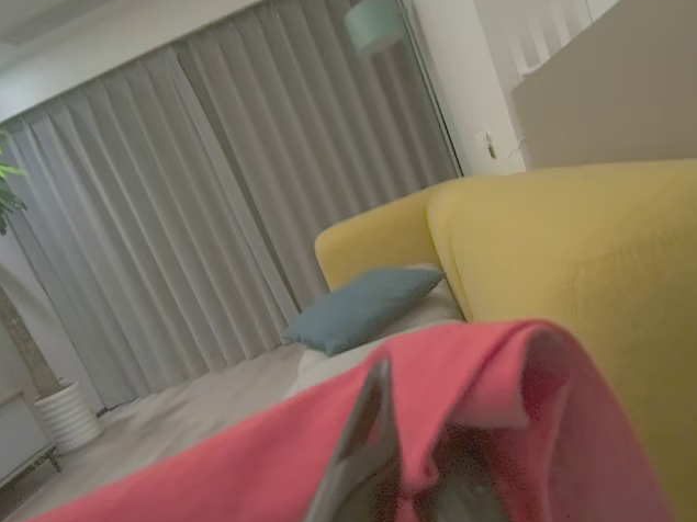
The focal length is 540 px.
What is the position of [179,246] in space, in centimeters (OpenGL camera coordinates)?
(-115.3, 8.8, -388.7)

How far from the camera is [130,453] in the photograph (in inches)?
108.93

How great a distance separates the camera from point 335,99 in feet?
12.156

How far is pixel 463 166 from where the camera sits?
3.366 metres

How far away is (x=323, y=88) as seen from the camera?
12.159 ft

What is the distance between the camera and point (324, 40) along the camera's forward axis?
3.677 meters

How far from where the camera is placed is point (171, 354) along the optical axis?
398.7 cm

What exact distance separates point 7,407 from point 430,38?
9.303 ft

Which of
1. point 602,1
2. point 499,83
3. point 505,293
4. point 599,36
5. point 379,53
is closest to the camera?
point 505,293

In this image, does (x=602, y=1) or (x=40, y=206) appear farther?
(x=40, y=206)

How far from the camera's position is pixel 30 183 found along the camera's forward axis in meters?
3.947

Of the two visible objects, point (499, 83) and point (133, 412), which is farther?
point (133, 412)

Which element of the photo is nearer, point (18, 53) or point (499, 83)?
point (499, 83)

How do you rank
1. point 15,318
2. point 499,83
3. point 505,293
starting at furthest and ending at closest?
point 15,318
point 499,83
point 505,293

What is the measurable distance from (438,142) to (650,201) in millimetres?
3302

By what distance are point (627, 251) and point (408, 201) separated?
244.9cm

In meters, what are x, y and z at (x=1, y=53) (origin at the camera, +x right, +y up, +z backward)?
(-2.141, 1.275, -3.706)

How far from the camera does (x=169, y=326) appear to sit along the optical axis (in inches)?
156.00

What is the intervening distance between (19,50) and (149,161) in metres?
1.009

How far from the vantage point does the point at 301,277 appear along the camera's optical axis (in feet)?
12.651

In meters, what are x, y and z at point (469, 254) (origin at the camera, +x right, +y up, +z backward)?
(0.243, 0.012, -1.083)

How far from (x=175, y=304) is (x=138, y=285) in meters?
0.277

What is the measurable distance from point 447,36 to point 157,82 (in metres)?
2.186
